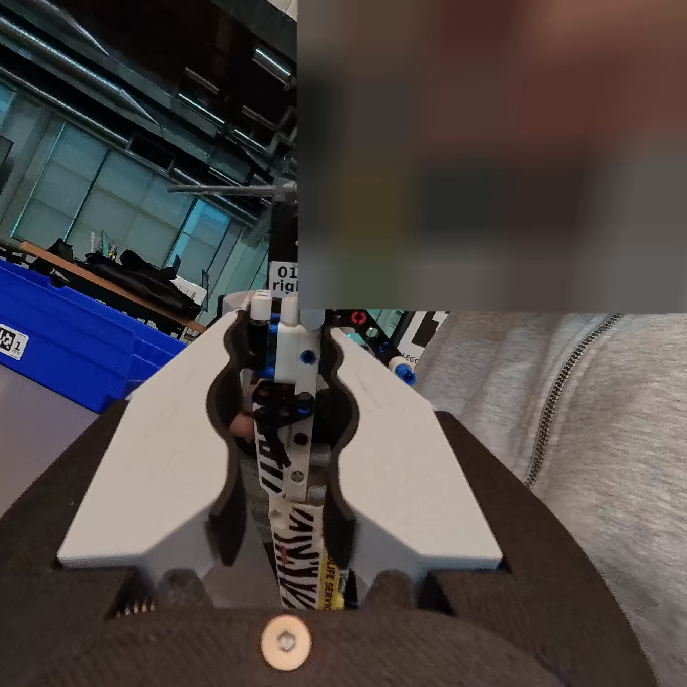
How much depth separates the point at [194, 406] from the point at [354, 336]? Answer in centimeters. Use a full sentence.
Along the optical axis, the point at [354, 336] is offset behind the point at [194, 406] by 6.8 cm.

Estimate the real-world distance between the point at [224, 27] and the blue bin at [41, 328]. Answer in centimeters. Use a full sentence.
The distance from the point at [224, 27] to the blue bin at [41, 328] is 402.3 cm.

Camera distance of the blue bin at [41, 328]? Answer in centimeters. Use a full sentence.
The camera sees the blue bin at [41, 328] at a depth of 42.9 cm.

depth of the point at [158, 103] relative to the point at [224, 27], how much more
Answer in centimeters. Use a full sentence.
Along the optical axis, the point at [158, 103] is offset behind the point at [224, 27] by 129.6 cm.

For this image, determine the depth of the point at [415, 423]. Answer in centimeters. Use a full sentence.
Measured from the camera, the point at [415, 423] is 9.1 cm away.

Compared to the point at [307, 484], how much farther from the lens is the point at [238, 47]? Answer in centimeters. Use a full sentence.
With the point at [307, 484] set to zero depth, the point at [238, 47] sits at 343.5 cm.

